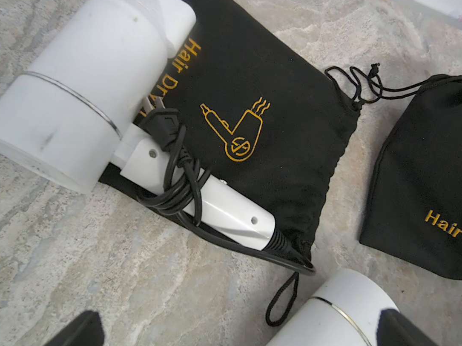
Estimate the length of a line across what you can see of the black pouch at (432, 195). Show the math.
True span ~ 19.8 cm
Edge pixels: (424, 267), (446, 75)
Apparent span = sqrt((446 - 424)**2 + (267 - 75)**2) = 193 px
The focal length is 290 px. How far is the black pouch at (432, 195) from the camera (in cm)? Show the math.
Distance = focal length * true span / apparent span = 290 * 19.8 / 193 = 29.8 cm
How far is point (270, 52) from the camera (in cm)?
29.4
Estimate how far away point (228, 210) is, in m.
0.214
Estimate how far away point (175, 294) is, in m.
0.220
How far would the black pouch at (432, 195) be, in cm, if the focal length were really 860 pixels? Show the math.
Distance = focal length * true span / apparent span = 860 * 19.8 / 193 = 88.2 cm
